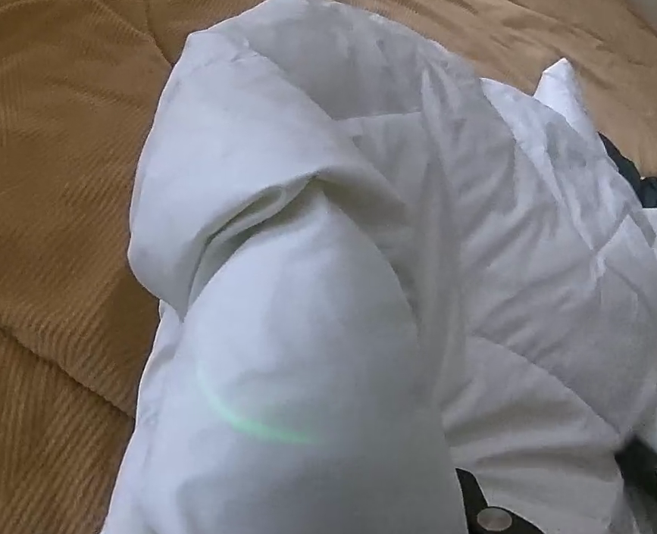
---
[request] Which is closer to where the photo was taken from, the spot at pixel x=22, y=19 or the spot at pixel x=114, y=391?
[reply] the spot at pixel x=114, y=391
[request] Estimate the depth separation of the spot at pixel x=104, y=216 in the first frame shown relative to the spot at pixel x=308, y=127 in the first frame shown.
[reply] about 6.0 centimetres
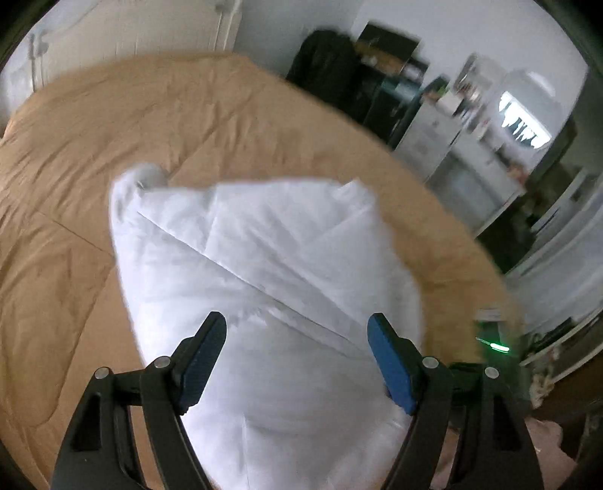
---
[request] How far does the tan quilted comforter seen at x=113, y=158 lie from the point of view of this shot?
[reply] about 35.3 centimetres
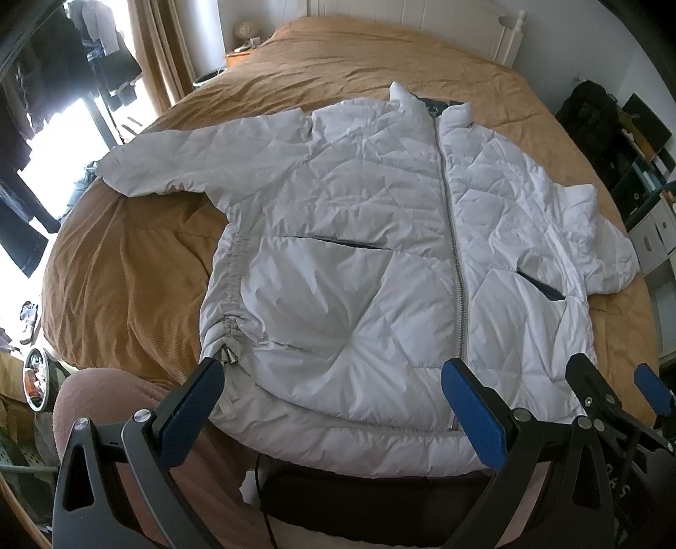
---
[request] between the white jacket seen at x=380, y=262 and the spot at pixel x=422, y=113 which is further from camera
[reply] the spot at pixel x=422, y=113
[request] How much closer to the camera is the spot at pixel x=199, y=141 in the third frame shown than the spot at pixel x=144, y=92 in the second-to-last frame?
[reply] 13.2 centimetres
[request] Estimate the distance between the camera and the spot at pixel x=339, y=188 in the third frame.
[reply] about 35.1 centimetres
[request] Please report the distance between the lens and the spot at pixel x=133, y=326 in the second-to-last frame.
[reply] about 21.5 centimetres
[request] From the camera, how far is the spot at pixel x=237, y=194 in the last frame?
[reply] about 30.9 centimetres
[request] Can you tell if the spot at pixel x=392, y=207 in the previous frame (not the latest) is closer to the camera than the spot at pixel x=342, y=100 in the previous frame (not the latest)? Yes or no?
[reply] yes
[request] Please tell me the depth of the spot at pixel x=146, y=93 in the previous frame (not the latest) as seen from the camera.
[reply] about 55.0 centimetres
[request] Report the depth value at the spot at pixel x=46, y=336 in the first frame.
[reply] about 13.3 centimetres
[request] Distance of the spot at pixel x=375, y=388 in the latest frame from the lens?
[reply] about 23.6 centimetres
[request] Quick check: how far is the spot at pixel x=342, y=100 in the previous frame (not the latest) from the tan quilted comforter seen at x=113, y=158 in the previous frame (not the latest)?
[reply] about 142.6 centimetres
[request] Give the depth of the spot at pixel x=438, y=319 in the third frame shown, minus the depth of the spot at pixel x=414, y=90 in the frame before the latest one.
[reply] -92.5 centimetres
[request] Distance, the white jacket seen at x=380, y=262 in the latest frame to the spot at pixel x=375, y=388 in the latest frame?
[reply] about 14.0 centimetres
